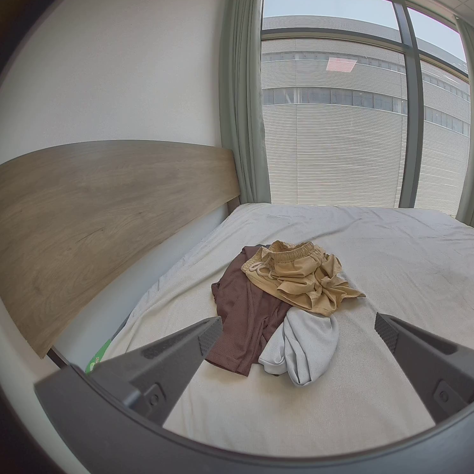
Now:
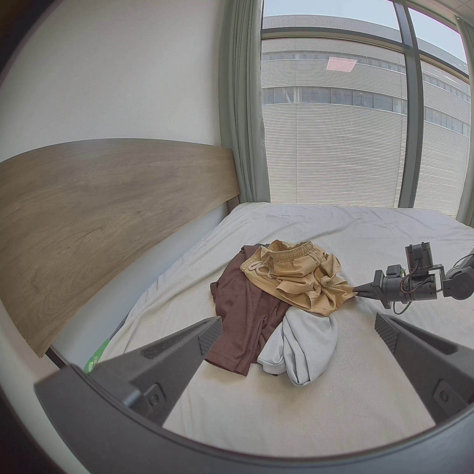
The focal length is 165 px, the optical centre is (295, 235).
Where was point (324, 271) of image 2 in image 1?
[324, 271]
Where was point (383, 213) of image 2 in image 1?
[383, 214]
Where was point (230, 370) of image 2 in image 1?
[231, 370]
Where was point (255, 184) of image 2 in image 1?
[256, 185]
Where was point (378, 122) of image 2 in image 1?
[378, 123]
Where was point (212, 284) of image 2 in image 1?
[213, 285]
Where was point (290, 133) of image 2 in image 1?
[290, 133]
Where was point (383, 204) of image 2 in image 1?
[384, 204]
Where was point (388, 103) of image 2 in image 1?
[388, 104]
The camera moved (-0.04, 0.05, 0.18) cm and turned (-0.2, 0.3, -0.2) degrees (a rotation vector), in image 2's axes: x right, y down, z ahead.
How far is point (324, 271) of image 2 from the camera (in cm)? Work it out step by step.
In image 1: (324, 271)
Lens distortion: small
With the camera's turn undone = (324, 271) rotated by (0.2, -0.3, 0.2) degrees = (323, 270)
Shift in x = 323 − 324 = -1 px, too small to triangulate
Estimated depth ≈ 44.4 cm
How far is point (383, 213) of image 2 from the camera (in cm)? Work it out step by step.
In image 1: (383, 214)
Lens distortion: too large to triangulate
Estimated depth ≈ 116.7 cm
